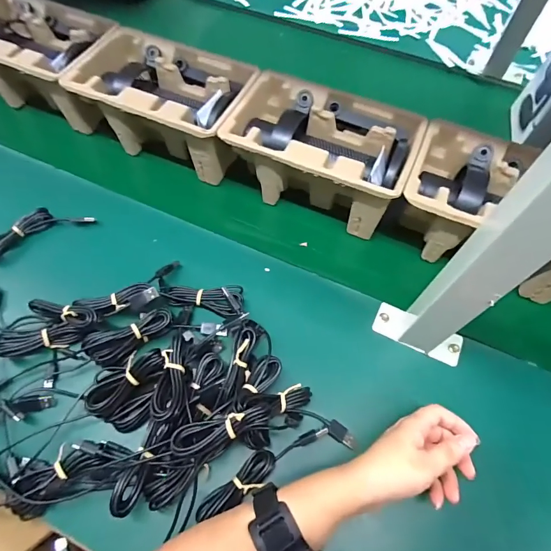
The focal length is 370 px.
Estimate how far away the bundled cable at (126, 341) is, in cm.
40.5
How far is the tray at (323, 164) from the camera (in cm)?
49.6
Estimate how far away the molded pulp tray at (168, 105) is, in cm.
53.5
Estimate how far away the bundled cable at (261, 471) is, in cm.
36.4
